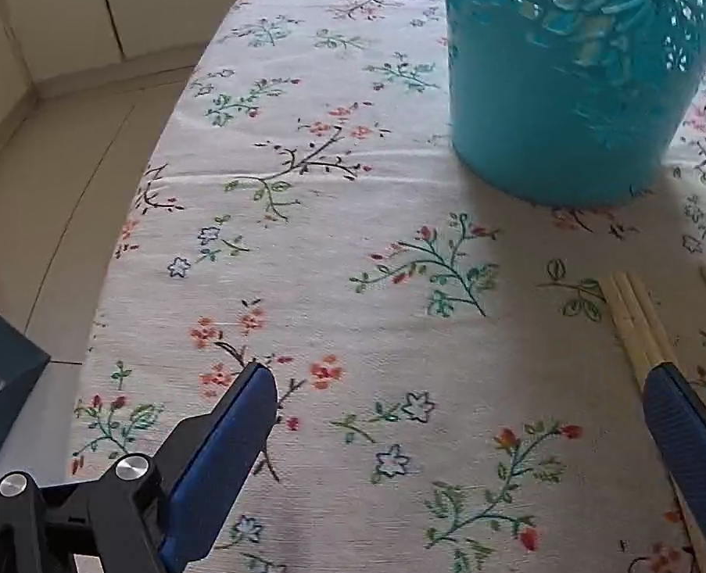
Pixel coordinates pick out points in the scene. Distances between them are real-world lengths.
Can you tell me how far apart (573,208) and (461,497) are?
121 millimetres

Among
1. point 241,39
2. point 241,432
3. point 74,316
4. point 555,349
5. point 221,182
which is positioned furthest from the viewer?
point 74,316

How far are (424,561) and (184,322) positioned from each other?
0.108 metres

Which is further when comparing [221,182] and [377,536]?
[221,182]

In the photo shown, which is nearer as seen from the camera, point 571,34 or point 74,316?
point 571,34

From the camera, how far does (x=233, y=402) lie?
0.101 m

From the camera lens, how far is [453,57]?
169mm

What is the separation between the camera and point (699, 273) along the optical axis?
0.149m

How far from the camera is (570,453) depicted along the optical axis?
121 mm

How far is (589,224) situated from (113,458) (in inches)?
7.53

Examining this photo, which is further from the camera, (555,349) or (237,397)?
(555,349)

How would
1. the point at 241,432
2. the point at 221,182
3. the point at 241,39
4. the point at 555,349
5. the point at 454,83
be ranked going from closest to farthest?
the point at 241,432
the point at 555,349
the point at 454,83
the point at 221,182
the point at 241,39

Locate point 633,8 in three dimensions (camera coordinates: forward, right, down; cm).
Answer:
(10.0, 7.4, -7.7)

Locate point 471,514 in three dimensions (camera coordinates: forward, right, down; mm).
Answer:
(116, 28, 62)

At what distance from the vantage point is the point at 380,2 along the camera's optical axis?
0.990 feet

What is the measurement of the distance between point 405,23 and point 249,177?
16.4cm

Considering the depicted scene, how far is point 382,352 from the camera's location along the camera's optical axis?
0.491 ft

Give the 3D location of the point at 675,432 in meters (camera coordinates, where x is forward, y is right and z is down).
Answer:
(0.083, 0.067, 0.034)

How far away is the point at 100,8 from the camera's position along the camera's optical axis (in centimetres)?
97.3

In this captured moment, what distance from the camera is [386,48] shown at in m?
0.262

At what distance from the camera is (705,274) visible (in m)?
0.148

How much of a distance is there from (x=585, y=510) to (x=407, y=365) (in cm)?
6.8

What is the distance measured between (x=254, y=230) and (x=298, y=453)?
3.52 inches
